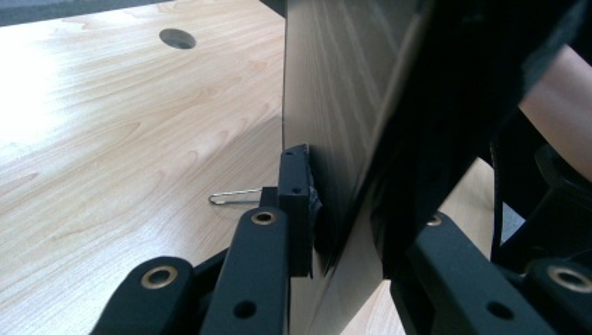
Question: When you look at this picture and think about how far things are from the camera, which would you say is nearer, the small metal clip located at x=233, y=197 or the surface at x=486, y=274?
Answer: The surface at x=486, y=274

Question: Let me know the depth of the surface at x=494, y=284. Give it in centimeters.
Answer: 5.7 cm

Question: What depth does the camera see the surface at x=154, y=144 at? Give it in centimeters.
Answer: 30.3 cm

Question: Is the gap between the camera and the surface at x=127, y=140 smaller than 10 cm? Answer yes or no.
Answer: No

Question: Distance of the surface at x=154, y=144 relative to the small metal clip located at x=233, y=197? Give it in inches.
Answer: 3.8 in

